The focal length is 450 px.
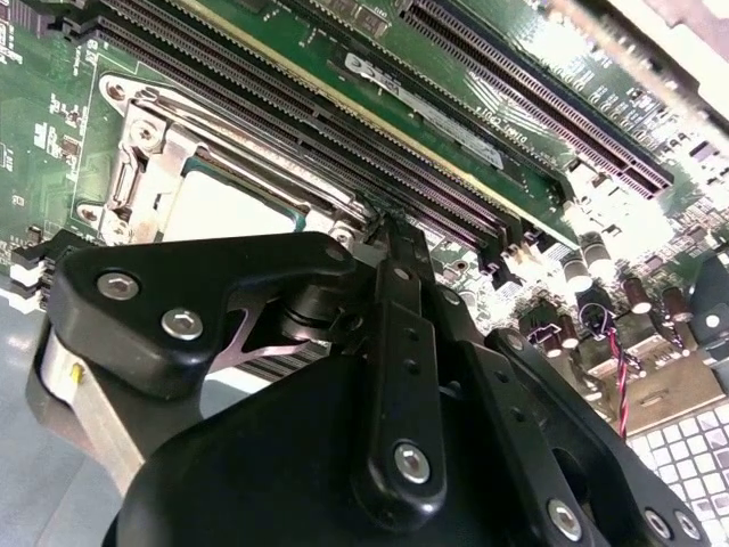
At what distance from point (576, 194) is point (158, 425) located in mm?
133

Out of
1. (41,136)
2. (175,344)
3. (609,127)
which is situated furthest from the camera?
(41,136)

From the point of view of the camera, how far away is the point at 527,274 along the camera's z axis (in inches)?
5.65

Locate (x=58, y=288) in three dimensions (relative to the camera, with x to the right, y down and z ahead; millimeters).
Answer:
(-49, 3, 71)

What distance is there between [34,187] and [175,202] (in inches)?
2.32

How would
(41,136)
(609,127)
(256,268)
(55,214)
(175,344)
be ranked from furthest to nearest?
(55,214) > (41,136) > (609,127) > (256,268) > (175,344)

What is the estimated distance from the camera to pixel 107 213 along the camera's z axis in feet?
0.530

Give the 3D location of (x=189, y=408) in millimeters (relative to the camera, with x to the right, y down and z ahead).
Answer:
(-29, 23, 74)

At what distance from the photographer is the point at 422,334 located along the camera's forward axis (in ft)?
0.314

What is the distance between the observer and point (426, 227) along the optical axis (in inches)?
6.29

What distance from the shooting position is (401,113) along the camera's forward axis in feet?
0.345

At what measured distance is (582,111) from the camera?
11.7 centimetres

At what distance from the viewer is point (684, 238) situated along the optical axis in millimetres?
150

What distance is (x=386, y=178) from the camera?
0.472ft

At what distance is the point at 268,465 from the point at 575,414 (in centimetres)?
7.1

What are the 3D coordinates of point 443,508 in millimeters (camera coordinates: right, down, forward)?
(12, 36, 67)

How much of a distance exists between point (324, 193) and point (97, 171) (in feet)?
0.263

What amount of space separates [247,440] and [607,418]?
164 mm

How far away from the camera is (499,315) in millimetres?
186

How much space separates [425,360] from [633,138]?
0.094 m

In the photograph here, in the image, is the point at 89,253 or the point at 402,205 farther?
the point at 402,205

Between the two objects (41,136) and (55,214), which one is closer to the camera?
(41,136)

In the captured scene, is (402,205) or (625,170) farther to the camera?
(402,205)
